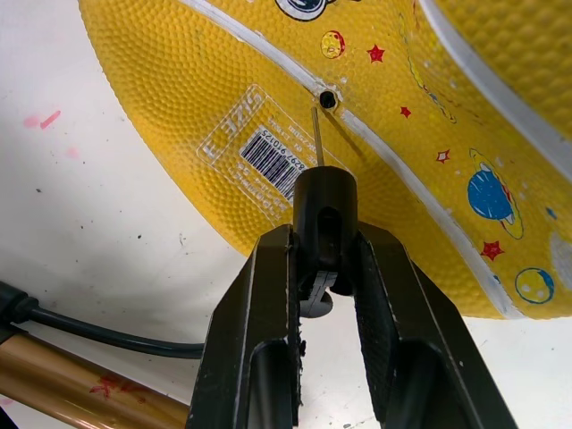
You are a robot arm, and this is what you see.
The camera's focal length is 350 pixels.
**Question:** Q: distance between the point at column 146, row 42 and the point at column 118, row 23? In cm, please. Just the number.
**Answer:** 0.9

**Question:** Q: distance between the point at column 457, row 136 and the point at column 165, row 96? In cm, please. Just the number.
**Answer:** 9.2

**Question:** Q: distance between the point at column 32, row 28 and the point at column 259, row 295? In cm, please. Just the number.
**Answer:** 21.2

